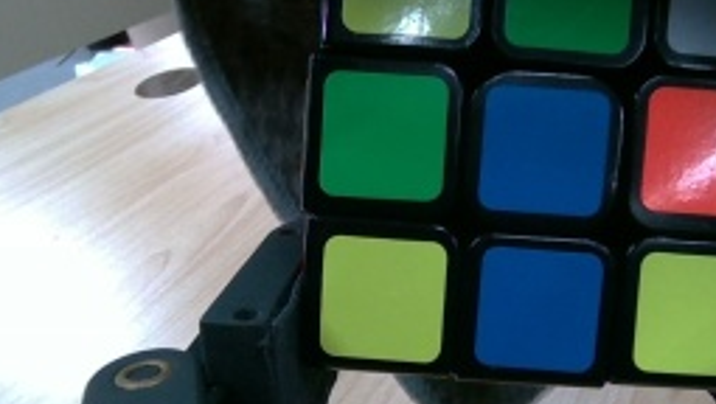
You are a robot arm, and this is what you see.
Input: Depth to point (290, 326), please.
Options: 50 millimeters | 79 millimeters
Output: 79 millimeters
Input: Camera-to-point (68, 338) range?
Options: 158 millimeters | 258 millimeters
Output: 258 millimeters
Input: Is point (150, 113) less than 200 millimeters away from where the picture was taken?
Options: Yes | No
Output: No
